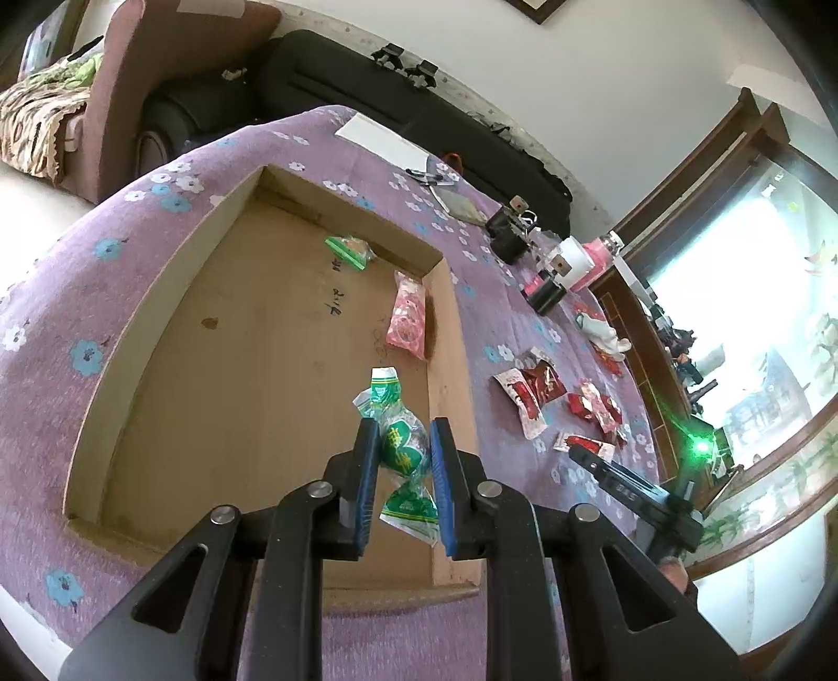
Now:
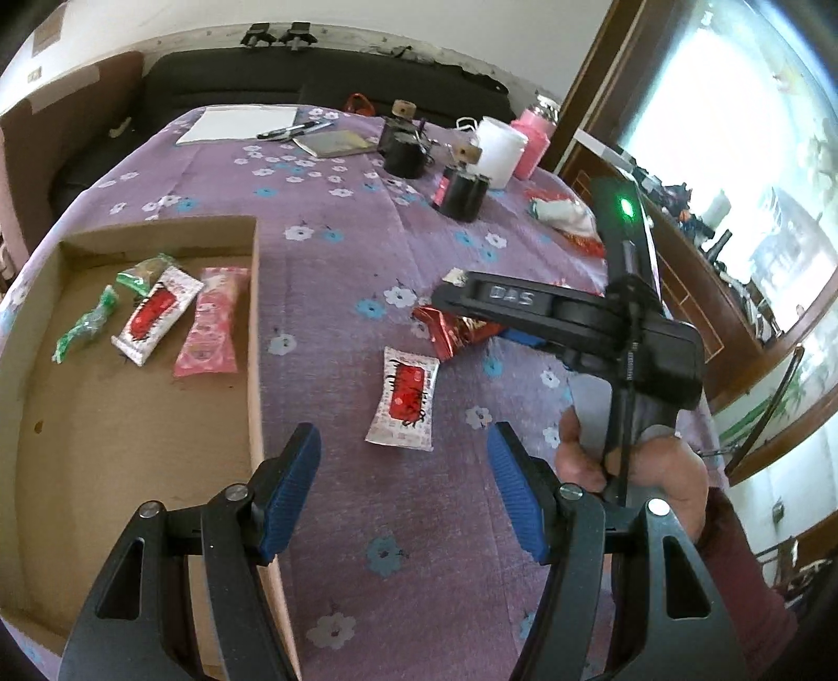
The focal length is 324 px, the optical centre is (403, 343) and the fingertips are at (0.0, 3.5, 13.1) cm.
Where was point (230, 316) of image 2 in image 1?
[424, 319]
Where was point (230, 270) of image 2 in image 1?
[417, 283]
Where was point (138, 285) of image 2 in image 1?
[353, 257]
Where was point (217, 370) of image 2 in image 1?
[414, 353]
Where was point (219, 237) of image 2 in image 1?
[407, 252]
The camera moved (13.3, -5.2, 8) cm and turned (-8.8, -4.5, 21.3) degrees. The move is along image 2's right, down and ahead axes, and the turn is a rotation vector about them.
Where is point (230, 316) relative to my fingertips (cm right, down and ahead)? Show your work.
In image 1: (424, 319)
Lens distortion: too large to triangulate
Depth by eye ≈ 18.5 cm
Right of the camera ≈ -11.0 cm
Down from the camera ≈ -1.8 cm
From the fingertips = (right, down, depth) - fingertips = (-11.0, -1.8, 18.5) - (0.0, 3.5, 13.1) = (-11.0, -5.3, 5.4) cm
Would the fingertips close on that exact spot? no
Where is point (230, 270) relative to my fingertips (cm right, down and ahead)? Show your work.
In image 1: (417, 283)
Lens distortion: too large to triangulate
Depth by eye ≈ 20.9 cm
Right of the camera ≈ -12.7 cm
Down from the camera ≈ -5.4 cm
From the fingertips = (right, down, depth) - fingertips = (-12.7, -5.4, 20.9) - (0.0, 3.5, 13.1) = (-12.7, -8.9, 7.8) cm
Would the fingertips close on that exact spot? no
